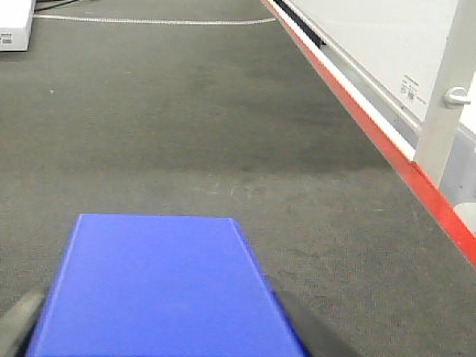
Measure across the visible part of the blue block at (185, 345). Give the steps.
Actual size ≈ 4.5 cm
Edges: (30, 345), (299, 345)
Size in pixels = 299 - 30 = 269 px
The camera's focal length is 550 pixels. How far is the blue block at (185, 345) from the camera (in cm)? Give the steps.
Distance = focal length · actual size / size in pixels = 550 · 4.5 / 269 = 9.2 cm
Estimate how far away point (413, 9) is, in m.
0.725
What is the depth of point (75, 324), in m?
0.094
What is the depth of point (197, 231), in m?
0.138
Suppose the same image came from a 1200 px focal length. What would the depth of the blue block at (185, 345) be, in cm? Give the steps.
Distance = focal length · actual size / size in pixels = 1200 · 4.5 / 269 = 20.1 cm
